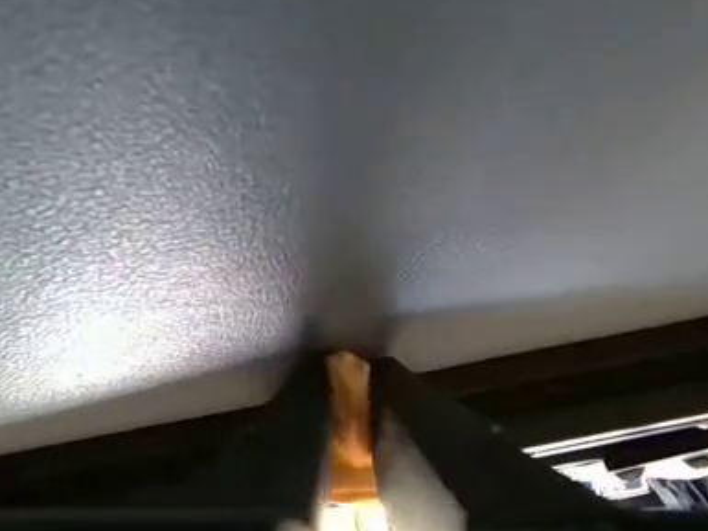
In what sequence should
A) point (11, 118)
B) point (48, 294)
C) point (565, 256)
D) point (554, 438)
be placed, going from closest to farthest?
point (11, 118), point (48, 294), point (565, 256), point (554, 438)

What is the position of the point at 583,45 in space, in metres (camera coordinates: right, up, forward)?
(0.019, 0.018, 0.053)

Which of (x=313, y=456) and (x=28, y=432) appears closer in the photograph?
(x=313, y=456)

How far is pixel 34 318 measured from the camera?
71 millimetres

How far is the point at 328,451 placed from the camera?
0.084 m

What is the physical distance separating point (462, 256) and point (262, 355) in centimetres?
3.8

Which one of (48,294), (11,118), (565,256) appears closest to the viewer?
(11,118)

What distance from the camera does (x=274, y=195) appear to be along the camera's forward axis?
6.1cm

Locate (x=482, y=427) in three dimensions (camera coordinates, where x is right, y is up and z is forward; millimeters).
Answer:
(16, -21, 78)

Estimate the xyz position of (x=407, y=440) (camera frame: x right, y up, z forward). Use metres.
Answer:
(0.007, -0.023, 0.078)

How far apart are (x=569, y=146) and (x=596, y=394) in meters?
0.080

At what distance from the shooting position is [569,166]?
0.069 metres

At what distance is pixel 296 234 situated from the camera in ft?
0.225

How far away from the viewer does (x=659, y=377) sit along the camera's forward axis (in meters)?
0.130

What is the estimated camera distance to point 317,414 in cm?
8.0

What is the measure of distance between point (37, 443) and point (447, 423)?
0.088 metres

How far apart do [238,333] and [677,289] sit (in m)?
0.079

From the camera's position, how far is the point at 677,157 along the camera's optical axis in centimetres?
7.3

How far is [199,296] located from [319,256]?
1.7cm

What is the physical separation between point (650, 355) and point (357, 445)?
69mm

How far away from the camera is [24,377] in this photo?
3.38 inches

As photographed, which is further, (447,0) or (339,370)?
(339,370)

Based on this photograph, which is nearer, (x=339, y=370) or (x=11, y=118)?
(x=11, y=118)
